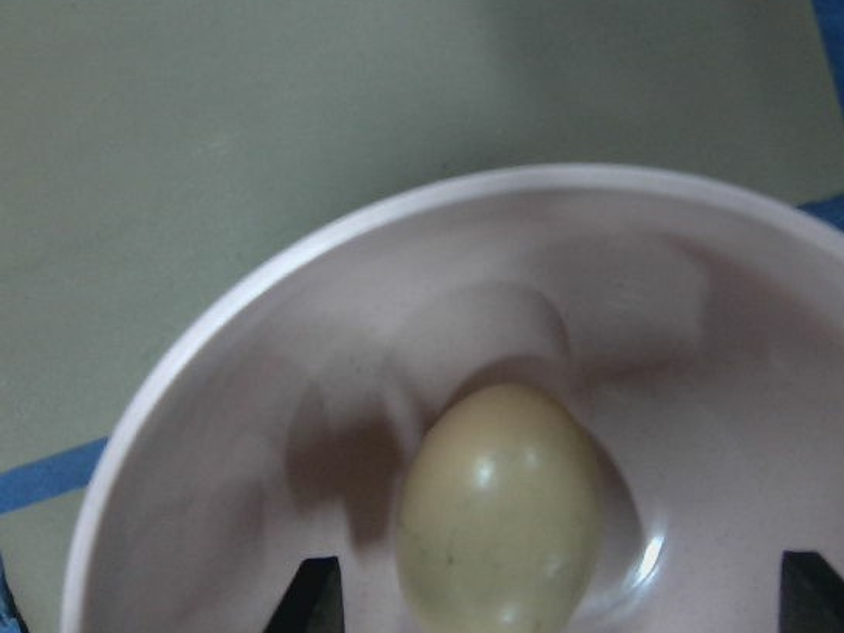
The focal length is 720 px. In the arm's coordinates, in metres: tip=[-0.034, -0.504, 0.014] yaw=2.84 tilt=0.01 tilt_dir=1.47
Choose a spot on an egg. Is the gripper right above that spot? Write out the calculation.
Egg: pixel (500, 503)
Spot straight below the gripper: (555, 573)
Offset right in the image ~ -0.012 m
Offset up in the image ~ 0.024 m
Image right, in the arm's axes = (cos(yaw), sin(yaw)) = (cos(2.84), sin(2.84)) = (-0.955, 0.297)
Image up, in the arm's axes = (-sin(yaw), cos(yaw)) = (-0.297, -0.955)
Move = offset right * image right + offset up * image up = -0.012 * (-0.955, 0.297) + 0.024 * (-0.297, -0.955) = (0.004, -0.026) m
Target = tip + move = (-0.034, -0.504) + (0.004, -0.026) = (-0.030, -0.530) m
Length of the move = sqrt(0.004**2 + (-0.026)**2) = 0.026 m
Lined up (within 0.02 m)? 0.026 >= 0.02, so no
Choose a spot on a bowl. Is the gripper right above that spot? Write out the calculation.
Bowl: pixel (776, 398)
Spot straight below the gripper: (555, 573)
Offset right in the image ~ 0.052 m
Offset up in the image ~ 0.037 m
Image right, in the arm's axes = (cos(yaw), sin(yaw)) = (cos(2.84), sin(2.84)) = (-0.955, 0.297)
Image up, in the arm's axes = (-sin(yaw), cos(yaw)) = (-0.297, -0.955)
Move = offset right * image right + offset up * image up = 0.052 * (-0.955, 0.297) + 0.037 * (-0.297, -0.955) = (-0.061, -0.020) m
Target = tip + move = (-0.034, -0.504) + (-0.061, -0.020) = (-0.095, -0.524) m
Length of the move = sqrt((-0.061)**2 + (-0.020)**2) = 0.064 m
Lined up (within 0.02 m)? 0.064 >= 0.02, so no
